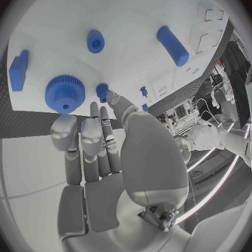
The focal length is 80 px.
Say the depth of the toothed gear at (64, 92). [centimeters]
Approx. 7.7 cm
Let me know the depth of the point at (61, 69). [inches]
Approx. 2.4 in
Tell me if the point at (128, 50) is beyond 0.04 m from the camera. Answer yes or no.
Yes
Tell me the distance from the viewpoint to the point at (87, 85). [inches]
Approx. 4.2 in
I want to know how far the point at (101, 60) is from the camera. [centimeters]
Approx. 8.0 cm
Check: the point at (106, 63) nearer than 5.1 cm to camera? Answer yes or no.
No
